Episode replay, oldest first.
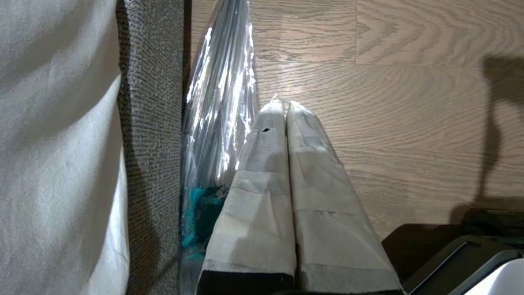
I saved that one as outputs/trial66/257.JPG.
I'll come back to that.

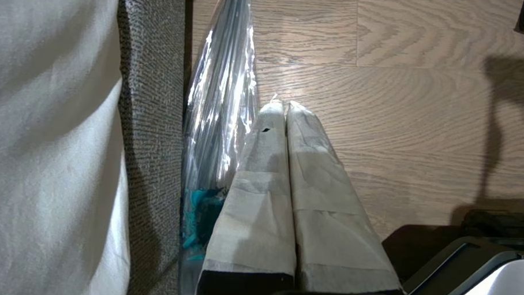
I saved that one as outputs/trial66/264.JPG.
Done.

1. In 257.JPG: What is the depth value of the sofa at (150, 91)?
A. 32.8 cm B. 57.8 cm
A. 32.8 cm
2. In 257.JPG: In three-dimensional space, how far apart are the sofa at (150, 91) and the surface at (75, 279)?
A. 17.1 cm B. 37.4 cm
A. 17.1 cm
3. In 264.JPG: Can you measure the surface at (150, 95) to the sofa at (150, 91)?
0.3 cm.
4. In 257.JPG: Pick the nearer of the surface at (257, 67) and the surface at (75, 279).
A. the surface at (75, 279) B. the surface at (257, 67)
A. the surface at (75, 279)
